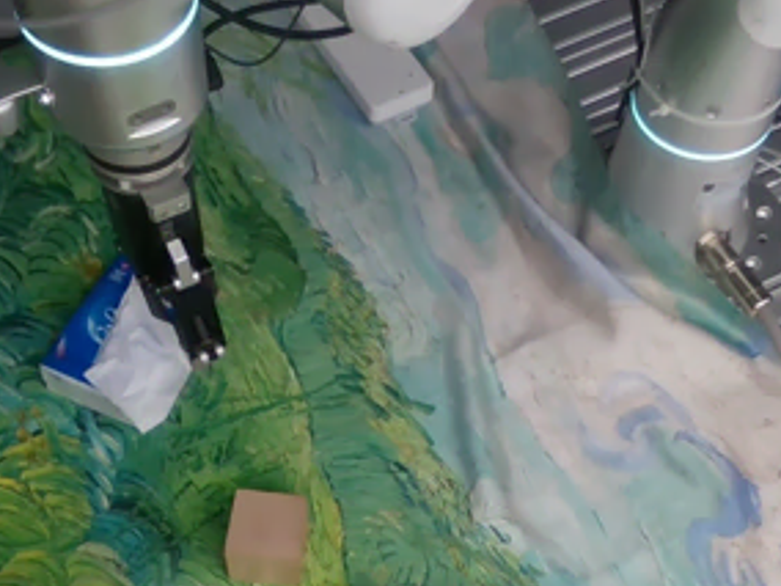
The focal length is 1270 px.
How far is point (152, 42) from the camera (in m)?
0.681
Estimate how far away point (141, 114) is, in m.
0.720
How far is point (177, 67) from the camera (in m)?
0.711
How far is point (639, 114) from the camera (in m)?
1.095
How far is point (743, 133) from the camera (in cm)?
105.7
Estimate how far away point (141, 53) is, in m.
0.687
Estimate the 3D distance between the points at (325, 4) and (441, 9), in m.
0.059
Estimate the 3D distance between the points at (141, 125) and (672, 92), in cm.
50.0
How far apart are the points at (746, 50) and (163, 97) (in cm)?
48.9
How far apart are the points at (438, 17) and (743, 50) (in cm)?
41.2
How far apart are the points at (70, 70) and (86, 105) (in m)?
0.021
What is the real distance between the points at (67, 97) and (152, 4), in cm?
8.4
